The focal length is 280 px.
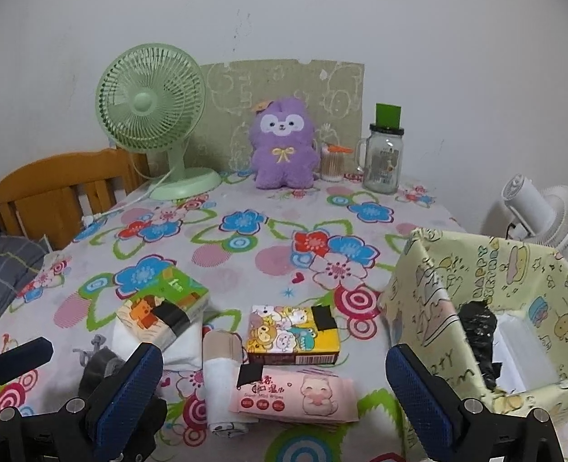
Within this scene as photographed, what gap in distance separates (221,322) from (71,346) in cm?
17.0

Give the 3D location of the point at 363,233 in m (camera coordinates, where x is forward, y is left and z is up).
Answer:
(0.408, -0.118, -0.001)

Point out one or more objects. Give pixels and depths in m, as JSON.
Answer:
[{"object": "yellow paper-covered box", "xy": [434, 302], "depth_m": 0.143}, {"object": "black bag", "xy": [479, 338], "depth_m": 0.177}, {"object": "cartoon tissue pack", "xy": [292, 336], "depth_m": 0.208}, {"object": "rolled cloth", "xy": [221, 388], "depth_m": 0.171}, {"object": "pink wipes pack", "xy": [298, 397], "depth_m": 0.170}]

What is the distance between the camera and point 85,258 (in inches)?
13.97

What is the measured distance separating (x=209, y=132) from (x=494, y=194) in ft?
2.72

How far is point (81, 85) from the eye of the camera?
1.875 ft

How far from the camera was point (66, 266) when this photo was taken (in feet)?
1.10

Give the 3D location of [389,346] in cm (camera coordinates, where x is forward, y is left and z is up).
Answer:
(22.4, -9.6, -10.1)

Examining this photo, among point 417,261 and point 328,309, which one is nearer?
point 417,261

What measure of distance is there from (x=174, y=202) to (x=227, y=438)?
46.7cm

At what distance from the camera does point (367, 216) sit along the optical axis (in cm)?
45.9

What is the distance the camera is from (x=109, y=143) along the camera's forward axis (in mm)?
663

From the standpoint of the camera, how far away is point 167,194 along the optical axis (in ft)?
1.79

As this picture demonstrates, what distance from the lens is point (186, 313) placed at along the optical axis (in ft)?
0.68

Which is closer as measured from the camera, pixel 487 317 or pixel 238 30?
pixel 487 317

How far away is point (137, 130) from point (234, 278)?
0.34 meters

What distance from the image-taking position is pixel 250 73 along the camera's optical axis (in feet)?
1.94
